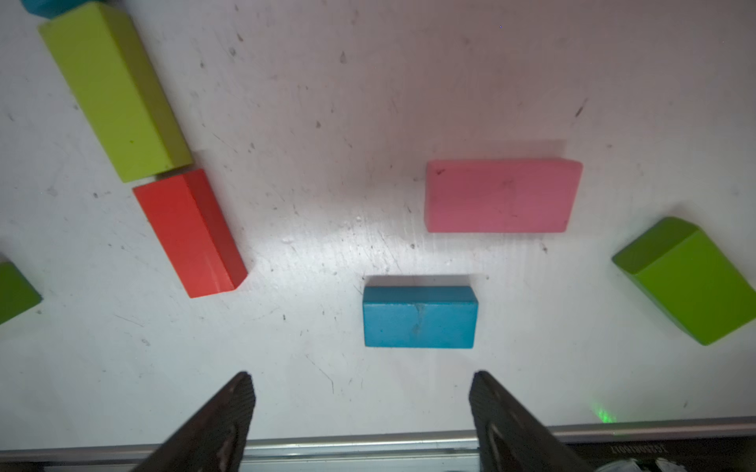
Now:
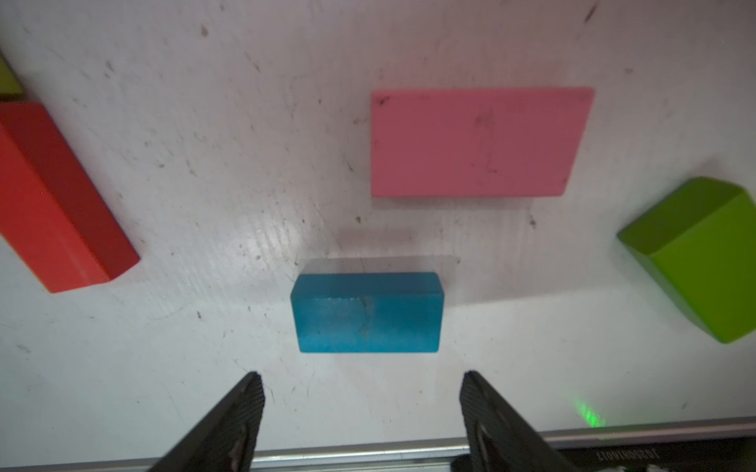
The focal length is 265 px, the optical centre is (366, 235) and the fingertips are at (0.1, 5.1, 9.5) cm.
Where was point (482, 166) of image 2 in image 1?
[506, 213]
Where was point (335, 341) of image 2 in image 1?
[393, 338]
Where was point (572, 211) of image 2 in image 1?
[575, 240]
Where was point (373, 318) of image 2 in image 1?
[424, 320]
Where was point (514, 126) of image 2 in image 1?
[528, 187]
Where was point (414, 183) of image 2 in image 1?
[458, 224]
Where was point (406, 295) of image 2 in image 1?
[449, 303]
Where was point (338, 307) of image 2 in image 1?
[398, 311]
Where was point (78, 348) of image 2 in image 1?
[186, 342]
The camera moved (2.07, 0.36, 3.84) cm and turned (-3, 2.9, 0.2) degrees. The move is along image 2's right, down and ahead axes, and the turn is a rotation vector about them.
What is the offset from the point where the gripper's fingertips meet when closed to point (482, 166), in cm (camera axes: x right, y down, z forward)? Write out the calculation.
Match in image 1: (506, 213)
Lens distortion: small
Without the rotation = (506, 213) rotated by (3, -2.9, -0.2) degrees = (490, 199)
Parallax in y = 199 − 166 = 33 px
Pixels from centre = 199 − 235 = -36 px
Depth = (focal length × move down − pixels from centre × move ahead) / parallax = (265 × 0.36 − (-36) × 3.84) / 33 = (95.4 − (-138.24)) / 33 = 233.64 / 33 = 7.1 cm
Right of the camera = (x − centre x) × depth / focal length = (482 − 366) × 7.1 / 265 = 3.1 cm
Down from the camera = (y − centre y) × depth / focal length = (166 − 235) × 7.1 / 265 = -1.8 cm
Offset = (right, down, depth) − fingertips = (3.1, -1.8, 7.1) − (0.1, 5.1, 9.5) = (3.0, -6.9, -2.4) cm
Would the fingertips close on that exact spot? no
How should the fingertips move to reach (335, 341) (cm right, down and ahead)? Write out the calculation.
Match in image 1: (393, 338)
Lens distortion: small
Without the rotation = (393, 338) rotated by (3, -2.9, -0.2) degrees = (379, 322)
Parallax in x = 379 − 335 = 44 px
Pixels from centre = 379 − 366 = 13 px
Depth = (focal length × move right − pixels from centre × move ahead) / parallax = (265 × 2.07 − 13 × 3.84) / 44 = (548.55 − 49.92) / 44 = 498.63 / 44 = 11.3 cm
Right of the camera ≈ -1.3 cm
Down from the camera ≈ 4.2 cm
Offset = (right, down, depth) − fingertips = (-1.3, 4.2, 11.3) − (0.1, 5.1, 9.5) = (-1.4, -0.9, 1.8) cm
Would the fingertips close on that exact spot? no
